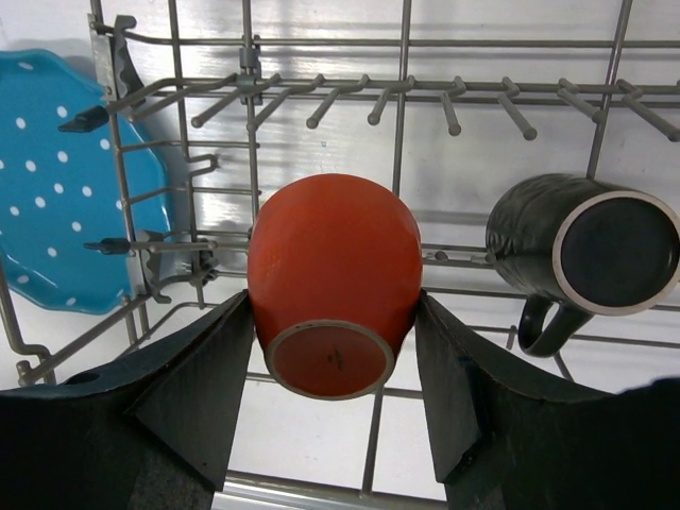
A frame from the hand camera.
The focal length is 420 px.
Is the spot at (x=226, y=31) in excess of 10 cm from the lens? (Y/N)
Y
Which one is more in the foreground, the spot at (x=461, y=122) or the spot at (x=181, y=452)?
The spot at (x=181, y=452)
How far away from the viewer does the spot at (x=12, y=316) sit?
About 17 cm
